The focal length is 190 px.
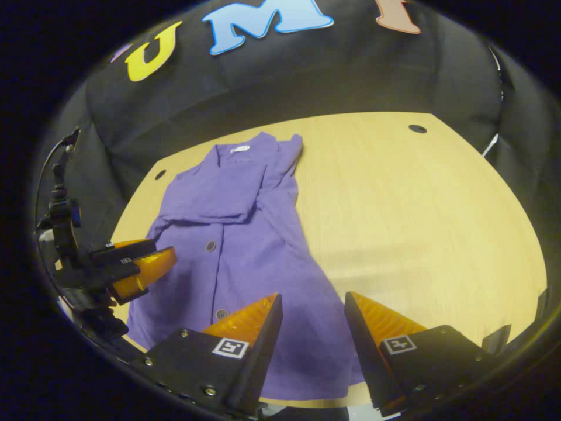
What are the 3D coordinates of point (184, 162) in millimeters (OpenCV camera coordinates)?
(-349, -193, 594)

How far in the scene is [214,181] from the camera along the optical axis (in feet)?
1.226

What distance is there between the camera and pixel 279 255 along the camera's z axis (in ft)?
0.815

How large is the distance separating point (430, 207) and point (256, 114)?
582 mm

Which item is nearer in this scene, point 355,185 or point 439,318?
point 439,318

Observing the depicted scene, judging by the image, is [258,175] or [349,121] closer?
[258,175]

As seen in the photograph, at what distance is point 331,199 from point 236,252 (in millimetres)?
180

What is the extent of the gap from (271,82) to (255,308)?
0.607 metres

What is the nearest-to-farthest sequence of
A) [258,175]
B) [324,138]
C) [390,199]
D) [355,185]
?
[390,199], [355,185], [258,175], [324,138]

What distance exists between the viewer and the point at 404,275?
18.6cm

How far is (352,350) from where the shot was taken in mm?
137

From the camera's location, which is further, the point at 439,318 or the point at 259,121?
the point at 259,121

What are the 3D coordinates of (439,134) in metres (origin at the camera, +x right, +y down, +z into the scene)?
(0.436, -0.258, 0.349)

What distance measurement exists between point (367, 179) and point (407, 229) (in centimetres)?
13.1

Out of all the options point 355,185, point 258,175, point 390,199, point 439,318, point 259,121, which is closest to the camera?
point 439,318

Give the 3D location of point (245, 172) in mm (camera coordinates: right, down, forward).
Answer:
(-72, -86, 371)

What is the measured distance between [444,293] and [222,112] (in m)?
0.758

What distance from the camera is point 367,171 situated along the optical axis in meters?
0.326

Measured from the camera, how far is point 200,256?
0.284 meters

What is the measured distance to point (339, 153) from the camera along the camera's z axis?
387 millimetres

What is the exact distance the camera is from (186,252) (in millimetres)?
299

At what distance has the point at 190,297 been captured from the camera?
0.771 ft

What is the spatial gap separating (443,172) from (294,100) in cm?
48.0
